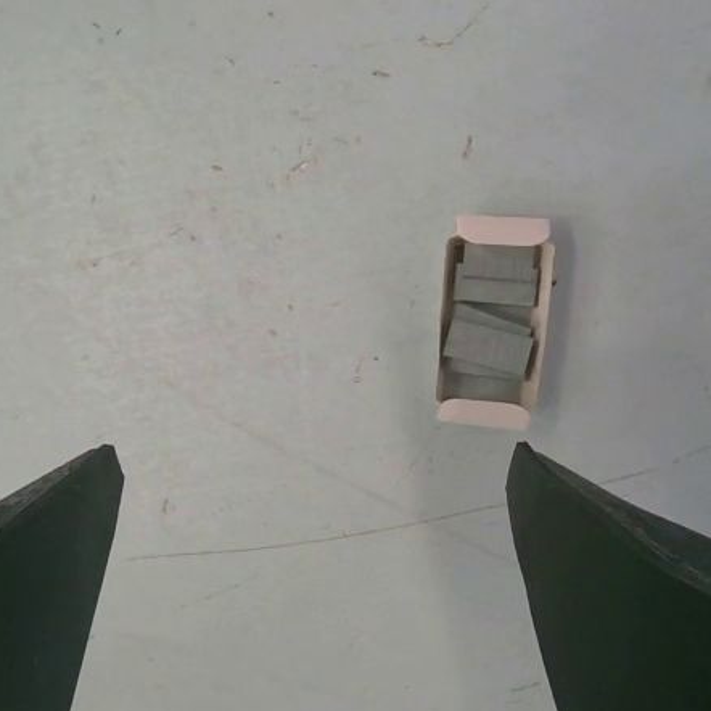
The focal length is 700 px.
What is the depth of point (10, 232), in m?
0.252
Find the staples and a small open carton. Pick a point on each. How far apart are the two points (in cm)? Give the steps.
Staples: pixel (488, 341), depth ≈ 21.9 cm
Small open carton: pixel (502, 232), depth ≈ 21.2 cm
Gap across the image ≈ 3.3 cm
Depth gap = 21.9 - 21.2 = 0.7 cm
Distance = √(gap across the image² + depth gap²) = √(3.3² + 0.7²) = 3.4 cm
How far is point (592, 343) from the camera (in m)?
0.228
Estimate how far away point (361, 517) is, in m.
0.247
